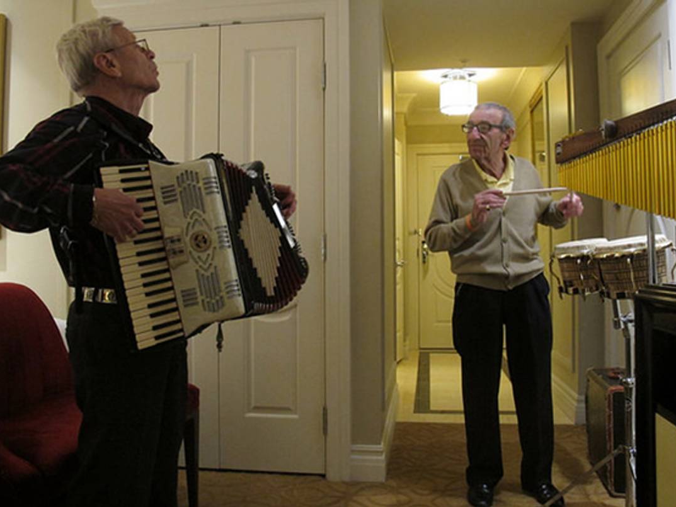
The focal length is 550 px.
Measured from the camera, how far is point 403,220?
5678 millimetres

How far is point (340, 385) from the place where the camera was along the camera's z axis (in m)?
2.35

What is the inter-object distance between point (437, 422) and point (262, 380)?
1.30 metres

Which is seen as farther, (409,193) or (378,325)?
(409,193)

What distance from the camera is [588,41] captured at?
311 centimetres

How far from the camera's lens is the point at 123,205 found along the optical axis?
1.04 m

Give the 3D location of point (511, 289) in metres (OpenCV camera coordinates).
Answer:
(0.65, 0.13, 2.06)

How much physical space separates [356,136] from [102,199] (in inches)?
61.1

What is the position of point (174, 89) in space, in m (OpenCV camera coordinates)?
(-0.75, -0.76, 2.53)

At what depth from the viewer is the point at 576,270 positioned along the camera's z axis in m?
1.81

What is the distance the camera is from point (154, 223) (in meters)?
1.10

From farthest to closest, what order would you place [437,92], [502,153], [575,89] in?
[437,92]
[575,89]
[502,153]

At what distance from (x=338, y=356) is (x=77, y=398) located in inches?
51.2

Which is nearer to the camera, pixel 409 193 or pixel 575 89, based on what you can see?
pixel 575 89

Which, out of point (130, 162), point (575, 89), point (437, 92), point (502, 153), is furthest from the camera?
point (437, 92)

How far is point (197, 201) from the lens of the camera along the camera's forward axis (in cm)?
114

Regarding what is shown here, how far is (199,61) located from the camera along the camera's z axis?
251 centimetres

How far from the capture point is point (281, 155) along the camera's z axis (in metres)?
2.44

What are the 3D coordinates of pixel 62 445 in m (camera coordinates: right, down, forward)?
(-0.75, 0.52, 1.49)

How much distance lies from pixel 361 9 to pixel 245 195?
5.10ft

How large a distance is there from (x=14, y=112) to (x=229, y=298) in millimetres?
2272

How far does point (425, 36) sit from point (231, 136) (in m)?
1.52

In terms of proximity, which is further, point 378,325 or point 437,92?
point 437,92
